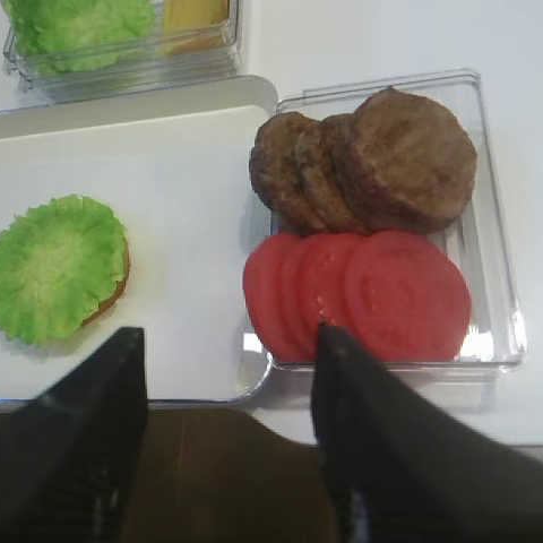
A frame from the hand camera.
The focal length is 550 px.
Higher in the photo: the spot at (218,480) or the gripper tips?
The gripper tips.
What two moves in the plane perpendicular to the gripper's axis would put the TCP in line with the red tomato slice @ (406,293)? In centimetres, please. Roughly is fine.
11 cm right, then 7 cm down.
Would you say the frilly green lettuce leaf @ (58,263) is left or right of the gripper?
Left.
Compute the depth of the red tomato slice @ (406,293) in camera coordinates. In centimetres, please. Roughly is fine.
33 cm.
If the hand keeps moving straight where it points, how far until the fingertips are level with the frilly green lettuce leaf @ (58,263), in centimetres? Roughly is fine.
28 cm.
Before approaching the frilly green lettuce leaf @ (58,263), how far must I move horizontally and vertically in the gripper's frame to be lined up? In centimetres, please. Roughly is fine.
13 cm left, then 9 cm down.
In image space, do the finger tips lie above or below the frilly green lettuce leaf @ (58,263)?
Below.
